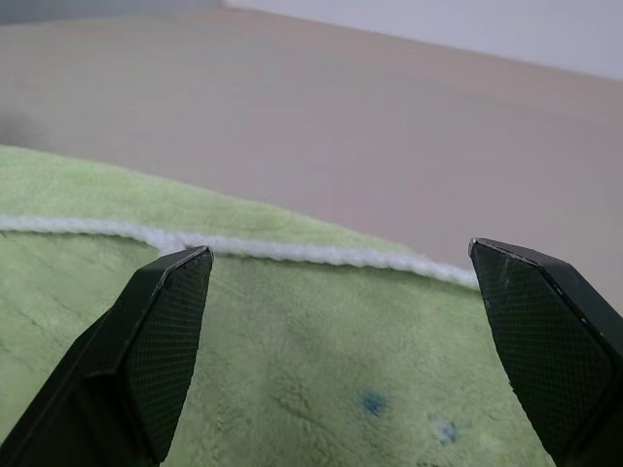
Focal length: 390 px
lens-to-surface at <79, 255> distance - 19 centimeters
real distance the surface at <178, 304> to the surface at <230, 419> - 7 centimeters
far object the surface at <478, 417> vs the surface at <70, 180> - the surface at <70, 180>
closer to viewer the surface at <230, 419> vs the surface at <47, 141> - the surface at <230, 419>
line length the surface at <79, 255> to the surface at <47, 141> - 16 centimeters
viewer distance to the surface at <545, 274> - 7 centimeters
